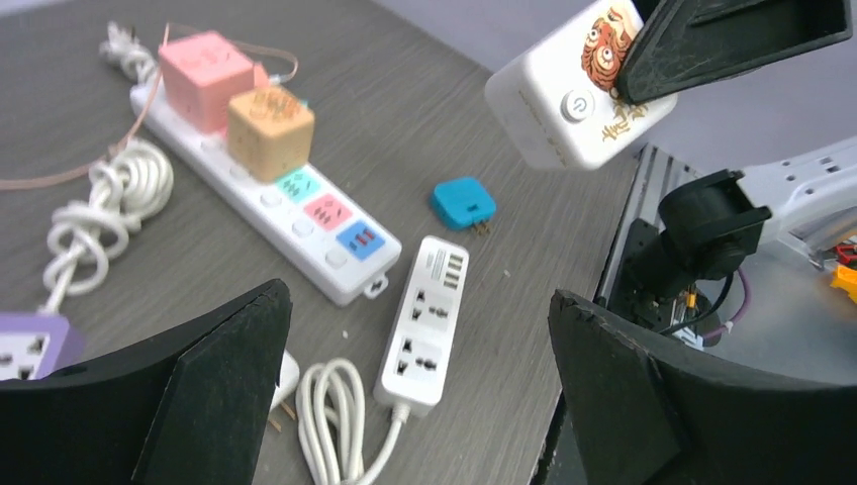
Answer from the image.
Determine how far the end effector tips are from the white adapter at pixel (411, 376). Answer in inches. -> About 8.0 in straight-line.
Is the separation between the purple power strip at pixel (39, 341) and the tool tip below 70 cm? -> yes
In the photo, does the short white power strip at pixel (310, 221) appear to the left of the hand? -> yes
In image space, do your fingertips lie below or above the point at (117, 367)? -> The fingertips appear above the point at (117, 367) in the photo.
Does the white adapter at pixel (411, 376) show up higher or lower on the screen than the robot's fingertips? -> In the camera image, the white adapter at pixel (411, 376) appears lower than the robot's fingertips.
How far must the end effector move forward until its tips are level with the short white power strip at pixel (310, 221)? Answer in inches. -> 7.3 in more.
